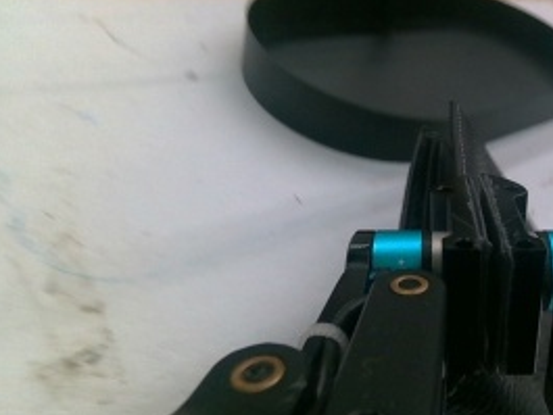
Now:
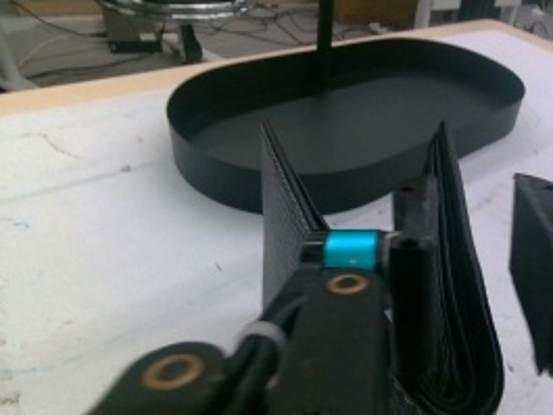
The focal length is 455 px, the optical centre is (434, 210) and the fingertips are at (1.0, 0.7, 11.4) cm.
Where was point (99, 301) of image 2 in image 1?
[176, 215]
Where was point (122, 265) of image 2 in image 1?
[196, 181]
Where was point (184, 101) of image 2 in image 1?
[258, 13]
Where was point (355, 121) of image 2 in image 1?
[424, 71]
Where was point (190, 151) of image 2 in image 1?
[268, 69]
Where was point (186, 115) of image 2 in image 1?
[263, 29]
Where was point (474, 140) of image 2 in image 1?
[539, 113]
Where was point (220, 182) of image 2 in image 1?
[300, 108]
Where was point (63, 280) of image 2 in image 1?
[137, 186]
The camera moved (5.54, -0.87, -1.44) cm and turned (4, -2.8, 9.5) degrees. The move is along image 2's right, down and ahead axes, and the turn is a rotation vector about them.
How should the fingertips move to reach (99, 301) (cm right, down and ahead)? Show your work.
Match in image 1: (176, 215)
Lens distortion: small
Without the rotation = (176, 215) rotated by (-4, 2.8, -9.5) degrees = (210, 286)
Shift in x = 210 - 99 = 111 px
Pixels from centre = 210 - 434 = -224 px
Depth = (focal length * move right - pixels from centre * move ahead) / shift = (455 * 5.54 - (-224) * (-1.44)) / 111 = (2520.7 - 322.56) / 111 = 2198.14 / 111 = 19.8 cm
Right of the camera ~ -14.8 cm
Down from the camera ~ 4.0 cm
Offset = (right, down, depth) - fingertips = (-14.8, 4.0, 19.8) - (1.0, 0.7, 11.4) = (-15.8, 3.3, 8.4) cm
Between the fingers? no
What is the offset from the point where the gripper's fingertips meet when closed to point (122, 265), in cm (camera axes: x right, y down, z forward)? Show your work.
Match in image 1: (196, 181)
Lens distortion: small
Without the rotation = (196, 181) rotated by (-4, 2.8, -9.5) degrees = (224, 250)
Shift in x = 224 - 122 = 102 px
Pixels from centre = 224 - 434 = -210 px
Depth = (focal length * move right - pixels from centre * move ahead) / shift = (455 * 5.54 - (-210) * (-1.44)) / 102 = (2520.7 - 302.4) / 102 = 2218.3 / 102 = 21.7 cm
Right of the camera ~ -15.0 cm
Down from the camera ~ 2.7 cm
Offset = (right, down, depth) - fingertips = (-15.0, 2.7, 21.7) - (1.0, 0.7, 11.4) = (-16.0, 2.0, 10.3) cm
Between the fingers? no
